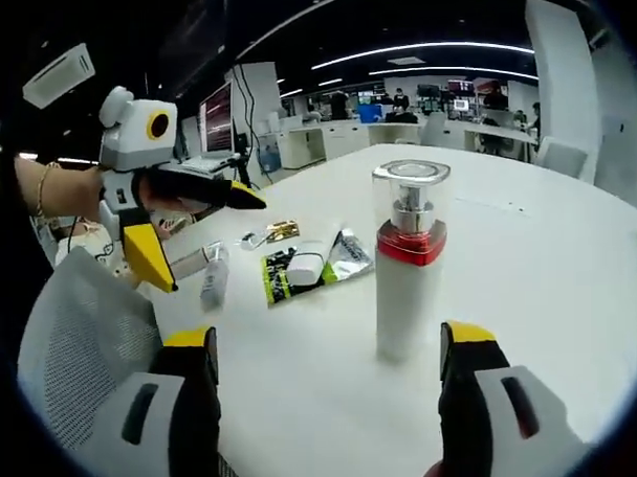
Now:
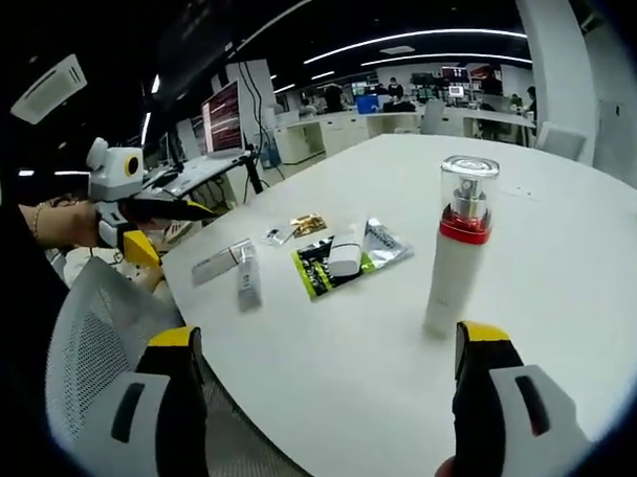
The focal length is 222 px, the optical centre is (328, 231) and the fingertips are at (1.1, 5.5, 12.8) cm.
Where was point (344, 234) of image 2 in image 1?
[310, 243]
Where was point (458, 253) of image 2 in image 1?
[398, 272]
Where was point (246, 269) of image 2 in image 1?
[212, 270]
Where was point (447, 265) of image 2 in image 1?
[388, 284]
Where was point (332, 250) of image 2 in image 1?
[294, 258]
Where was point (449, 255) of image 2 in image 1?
[389, 274]
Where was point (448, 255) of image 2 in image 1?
[388, 274]
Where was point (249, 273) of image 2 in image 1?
[215, 274]
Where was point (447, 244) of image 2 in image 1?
[386, 262]
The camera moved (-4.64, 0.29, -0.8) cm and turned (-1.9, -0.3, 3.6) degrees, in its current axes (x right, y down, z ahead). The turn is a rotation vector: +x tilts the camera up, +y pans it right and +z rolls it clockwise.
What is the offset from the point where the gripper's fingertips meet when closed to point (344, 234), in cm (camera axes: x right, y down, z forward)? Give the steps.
Same point in image 1: (310, 243)
Lens distortion: small
Corrected for the turn = (310, 243) rotated by (1.9, 0.3, -3.6) degrees = (312, 237)
Disparity in x = 312 - 344 = -32 px
Pixels from centre = 312 - 328 = -16 px
Depth = (focal length * move right - pixels from centre * move ahead) / disparity = (222 * (-4.64) - (-16) * (-0.8)) / (-32) = (-1030.08 - 12.8) / (-32) = -1042.88 / (-32) = 32.6 cm
Right of the camera = (x - centre x) * depth / focal length = (344 - 328) * 32.6 / 222 = 2.3 cm
Down from the camera = (y - centre y) * depth / focal length = (234 - 231) * 32.6 / 222 = 0.4 cm
Offset = (right, down, depth) - fingertips = (2.3, 0.4, 32.6) - (1.1, 5.5, 12.8) = (1.2, -5.1, 19.8) cm
Is that point where the fingertips would close? no
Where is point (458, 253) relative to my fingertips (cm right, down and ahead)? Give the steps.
Same point in image 1: (398, 272)
Lens distortion: too large to triangulate
Depth ≈ 13.4 cm
Right of the camera ≈ 9.0 cm
Down from the camera ≈ 1.6 cm
Offset = (right, down, depth) - fingertips = (9.0, 1.6, 13.4) - (1.1, 5.5, 12.8) = (7.9, -3.9, 0.6) cm
Is that point where the fingertips would close? no
